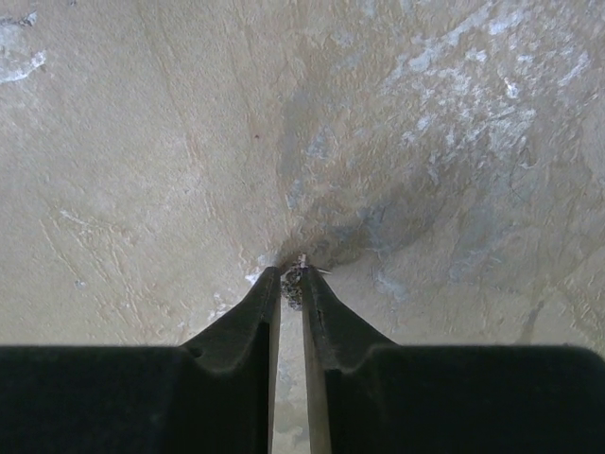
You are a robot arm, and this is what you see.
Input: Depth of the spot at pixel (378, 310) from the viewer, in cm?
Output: 16.0 centimetres
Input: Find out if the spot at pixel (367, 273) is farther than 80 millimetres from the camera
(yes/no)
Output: Yes
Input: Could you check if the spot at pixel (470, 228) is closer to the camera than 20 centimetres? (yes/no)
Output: Yes
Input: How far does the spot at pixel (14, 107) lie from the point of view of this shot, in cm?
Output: 13.3 centimetres
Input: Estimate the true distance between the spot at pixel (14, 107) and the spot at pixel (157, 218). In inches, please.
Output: 2.3 inches
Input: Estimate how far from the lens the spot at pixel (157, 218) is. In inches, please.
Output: 5.8 inches
